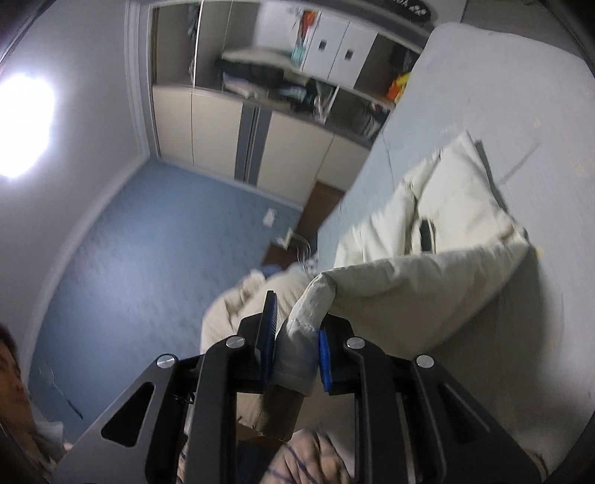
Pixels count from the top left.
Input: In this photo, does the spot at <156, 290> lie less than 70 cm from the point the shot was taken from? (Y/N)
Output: N
